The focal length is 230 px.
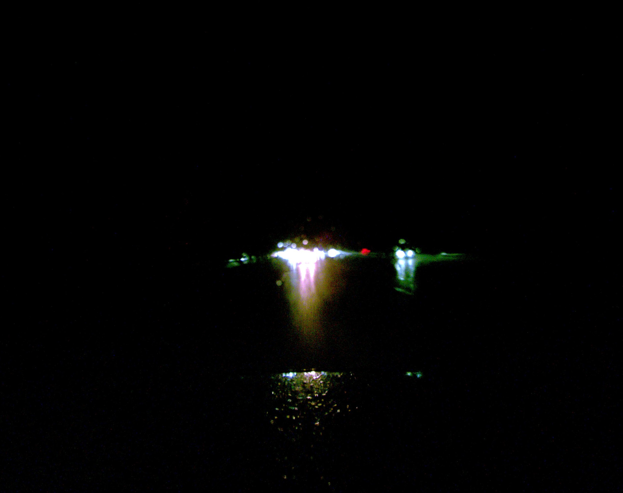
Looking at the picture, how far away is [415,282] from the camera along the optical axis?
10.3 metres

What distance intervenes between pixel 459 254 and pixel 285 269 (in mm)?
18053

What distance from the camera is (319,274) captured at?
15.8 m

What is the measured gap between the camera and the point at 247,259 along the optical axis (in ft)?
103

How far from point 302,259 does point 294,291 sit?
22.3 metres

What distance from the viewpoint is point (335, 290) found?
9.50 m

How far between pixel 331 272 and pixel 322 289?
261 inches

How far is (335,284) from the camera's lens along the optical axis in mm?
10902

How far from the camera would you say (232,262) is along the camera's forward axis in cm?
2311

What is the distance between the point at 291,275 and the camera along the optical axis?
16008mm

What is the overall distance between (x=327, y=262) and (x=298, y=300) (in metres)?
21.1

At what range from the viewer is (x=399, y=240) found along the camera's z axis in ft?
9.17

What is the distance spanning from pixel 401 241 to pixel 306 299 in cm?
556

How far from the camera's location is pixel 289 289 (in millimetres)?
10522

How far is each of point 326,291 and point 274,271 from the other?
11560 millimetres

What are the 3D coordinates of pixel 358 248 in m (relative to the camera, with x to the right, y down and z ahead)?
(0.58, 0.03, 2.85)

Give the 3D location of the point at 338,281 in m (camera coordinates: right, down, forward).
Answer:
(1.41, 1.79, 11.99)

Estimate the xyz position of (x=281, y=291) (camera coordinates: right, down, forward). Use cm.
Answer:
(-128, 190, 987)
